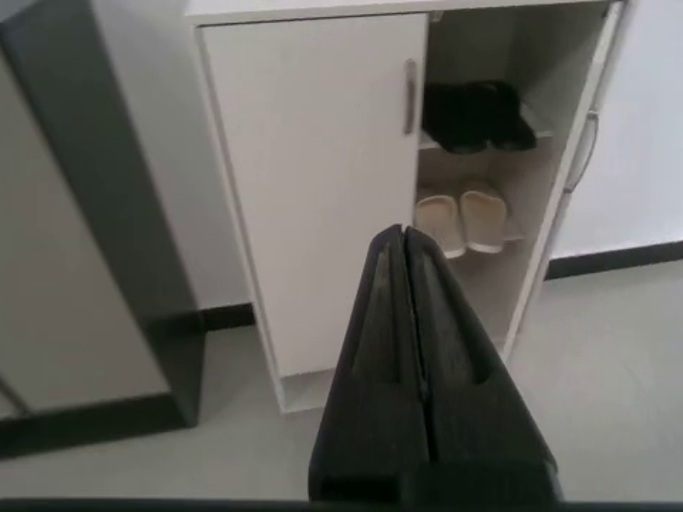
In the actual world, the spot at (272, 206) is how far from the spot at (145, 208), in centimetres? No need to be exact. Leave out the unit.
24
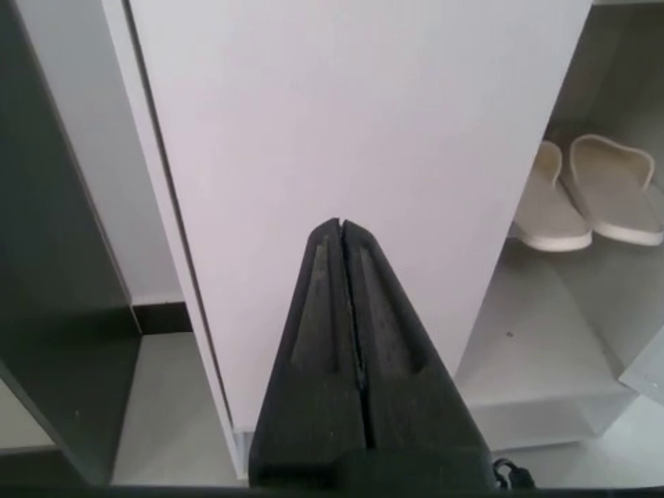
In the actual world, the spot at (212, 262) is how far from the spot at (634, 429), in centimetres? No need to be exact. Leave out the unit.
52
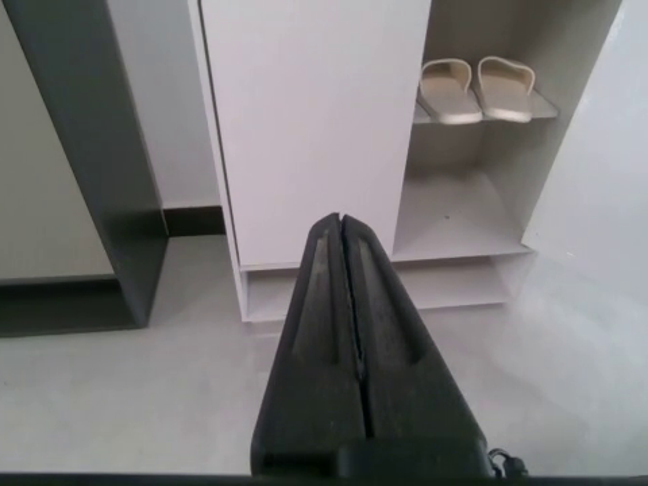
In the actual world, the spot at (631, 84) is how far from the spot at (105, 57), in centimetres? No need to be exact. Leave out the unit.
55
